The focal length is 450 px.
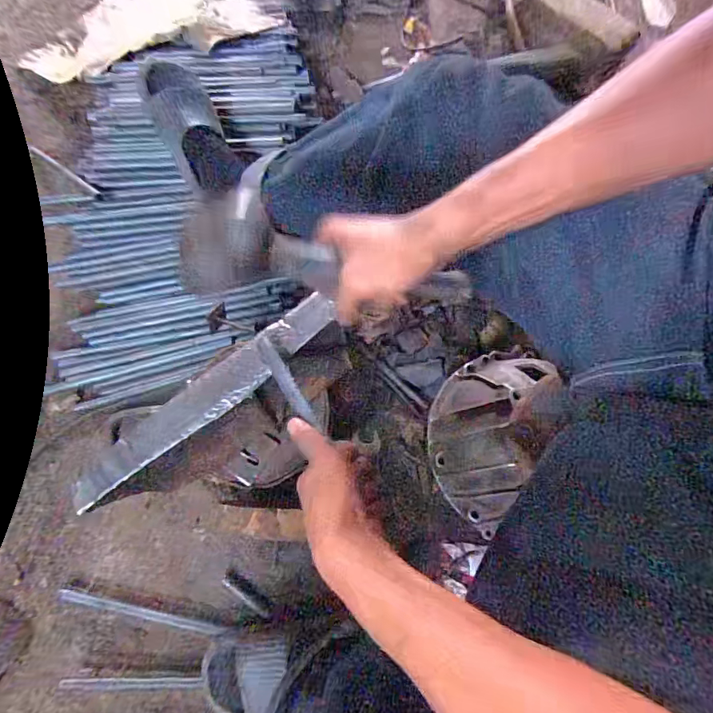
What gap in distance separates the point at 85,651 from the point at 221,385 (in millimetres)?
504

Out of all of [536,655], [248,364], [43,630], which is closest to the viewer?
[536,655]

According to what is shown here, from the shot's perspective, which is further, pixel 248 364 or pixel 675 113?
pixel 248 364

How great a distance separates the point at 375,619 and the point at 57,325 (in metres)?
0.789

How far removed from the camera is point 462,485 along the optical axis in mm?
711

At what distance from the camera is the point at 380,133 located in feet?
2.217

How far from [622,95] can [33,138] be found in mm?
1173

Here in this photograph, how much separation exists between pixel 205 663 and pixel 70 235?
0.748 meters

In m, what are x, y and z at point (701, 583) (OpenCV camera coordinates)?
(0.197, 0.130, 0.258)

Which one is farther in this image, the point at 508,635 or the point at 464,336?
the point at 464,336

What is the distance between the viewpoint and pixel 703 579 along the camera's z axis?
259mm

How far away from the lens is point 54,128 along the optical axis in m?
0.948

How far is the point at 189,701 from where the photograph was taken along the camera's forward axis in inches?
24.93

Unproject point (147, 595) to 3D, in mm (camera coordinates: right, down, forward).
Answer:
(-311, 355, 681)

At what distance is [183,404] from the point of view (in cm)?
44.8

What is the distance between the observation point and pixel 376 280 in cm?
32.4

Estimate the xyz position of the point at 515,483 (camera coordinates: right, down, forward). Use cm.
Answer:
(22.4, 18.0, 63.7)

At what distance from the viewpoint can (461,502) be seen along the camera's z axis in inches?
28.83

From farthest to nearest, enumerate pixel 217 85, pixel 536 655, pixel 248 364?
pixel 217 85 > pixel 248 364 > pixel 536 655

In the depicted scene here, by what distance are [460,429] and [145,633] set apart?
0.549 m

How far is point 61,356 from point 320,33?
37.20 inches

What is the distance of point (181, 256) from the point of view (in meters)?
0.827

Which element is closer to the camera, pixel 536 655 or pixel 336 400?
pixel 536 655
